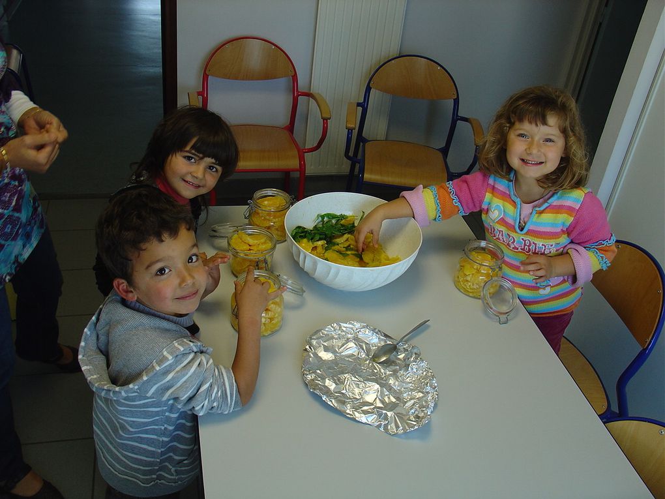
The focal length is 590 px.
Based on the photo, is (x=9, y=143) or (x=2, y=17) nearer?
(x=9, y=143)

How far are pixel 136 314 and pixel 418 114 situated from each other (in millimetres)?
2528

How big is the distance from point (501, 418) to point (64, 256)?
6.94ft

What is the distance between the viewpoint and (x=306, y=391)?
3.68 ft

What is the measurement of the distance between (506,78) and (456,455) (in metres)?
2.69

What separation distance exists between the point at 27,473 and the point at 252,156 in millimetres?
1480

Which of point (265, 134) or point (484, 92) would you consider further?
point (484, 92)

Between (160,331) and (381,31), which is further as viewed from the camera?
(381,31)

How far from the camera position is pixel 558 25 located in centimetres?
315

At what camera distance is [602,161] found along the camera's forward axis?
198 centimetres

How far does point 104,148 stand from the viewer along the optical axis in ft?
11.1

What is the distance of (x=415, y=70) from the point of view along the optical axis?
291cm

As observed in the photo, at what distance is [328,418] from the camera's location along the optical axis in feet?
3.51

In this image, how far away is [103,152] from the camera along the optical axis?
3355 mm

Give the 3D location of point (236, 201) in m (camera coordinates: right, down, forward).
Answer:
(-0.51, -0.26, 3.12)

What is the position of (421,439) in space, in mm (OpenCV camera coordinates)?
(160, 342, 1054)

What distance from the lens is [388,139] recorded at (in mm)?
3348

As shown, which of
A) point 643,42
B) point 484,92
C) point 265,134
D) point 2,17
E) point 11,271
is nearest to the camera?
point 11,271

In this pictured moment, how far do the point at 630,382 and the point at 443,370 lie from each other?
1030 millimetres

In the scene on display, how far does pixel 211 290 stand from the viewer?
1.34 meters

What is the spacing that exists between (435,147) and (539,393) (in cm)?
239

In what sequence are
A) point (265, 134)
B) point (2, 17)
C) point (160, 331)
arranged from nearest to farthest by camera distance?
point (160, 331), point (265, 134), point (2, 17)

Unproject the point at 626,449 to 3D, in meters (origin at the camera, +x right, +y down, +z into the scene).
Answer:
(0.62, 0.42, 1.24)
